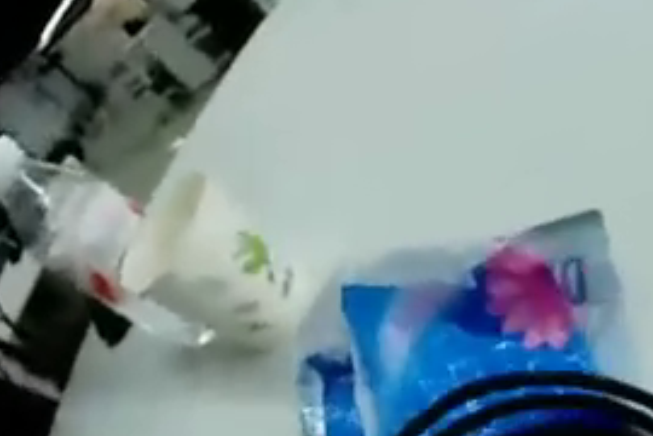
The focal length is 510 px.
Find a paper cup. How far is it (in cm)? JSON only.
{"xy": [197, 260], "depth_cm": 22.0}
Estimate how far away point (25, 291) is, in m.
1.437
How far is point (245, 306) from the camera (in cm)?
24.5
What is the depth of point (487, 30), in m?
0.318
